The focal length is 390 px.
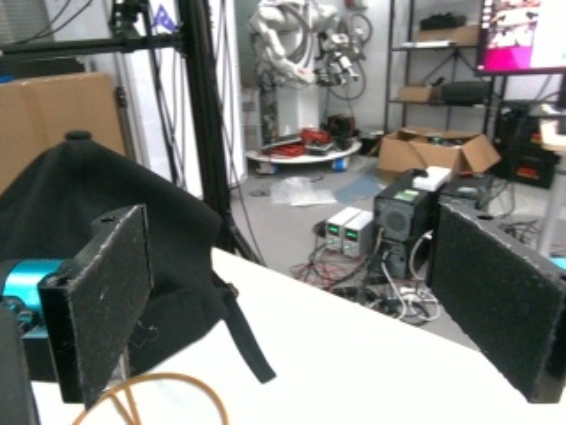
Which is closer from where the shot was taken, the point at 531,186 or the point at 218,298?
the point at 218,298

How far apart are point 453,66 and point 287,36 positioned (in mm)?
1311

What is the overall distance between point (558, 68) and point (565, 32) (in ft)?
0.36

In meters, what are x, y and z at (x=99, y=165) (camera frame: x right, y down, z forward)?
(-0.116, -0.030, 0.234)

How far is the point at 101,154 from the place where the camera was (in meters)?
0.23

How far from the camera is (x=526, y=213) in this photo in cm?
226.9

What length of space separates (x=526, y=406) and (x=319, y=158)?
261.5 centimetres

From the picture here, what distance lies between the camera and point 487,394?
393 millimetres

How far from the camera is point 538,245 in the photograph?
1687 millimetres

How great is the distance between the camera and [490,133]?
2.85 meters

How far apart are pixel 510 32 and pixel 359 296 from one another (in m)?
1.09

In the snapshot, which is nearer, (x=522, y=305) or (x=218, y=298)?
(x=522, y=305)

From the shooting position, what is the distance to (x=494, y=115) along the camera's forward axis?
9.308ft

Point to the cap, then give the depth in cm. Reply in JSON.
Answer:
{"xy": [52, 231], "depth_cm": 21.8}

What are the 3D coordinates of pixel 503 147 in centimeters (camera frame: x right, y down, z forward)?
(141.8, -41.9, 261.4)

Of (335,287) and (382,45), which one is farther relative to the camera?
(382,45)

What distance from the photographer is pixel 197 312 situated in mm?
231

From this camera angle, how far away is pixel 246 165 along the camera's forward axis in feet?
10.09
